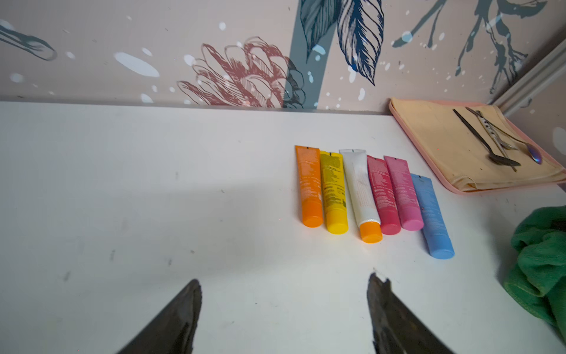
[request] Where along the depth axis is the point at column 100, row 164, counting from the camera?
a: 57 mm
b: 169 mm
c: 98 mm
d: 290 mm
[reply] d
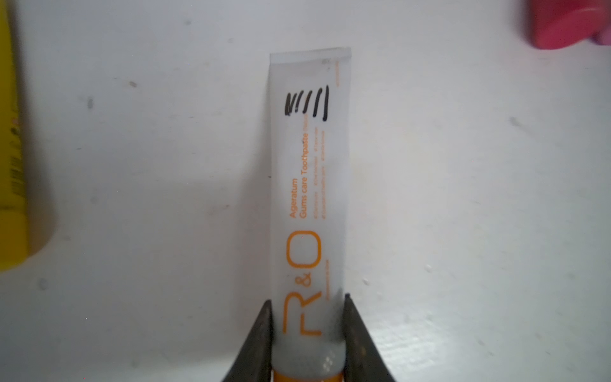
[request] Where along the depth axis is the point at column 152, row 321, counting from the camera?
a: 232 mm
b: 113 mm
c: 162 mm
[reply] b
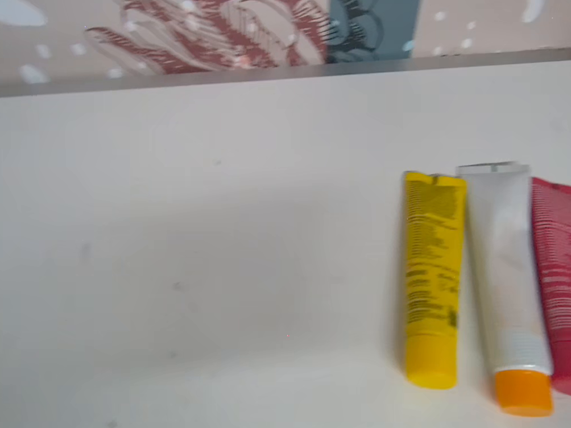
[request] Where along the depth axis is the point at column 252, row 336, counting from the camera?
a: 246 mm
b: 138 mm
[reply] a
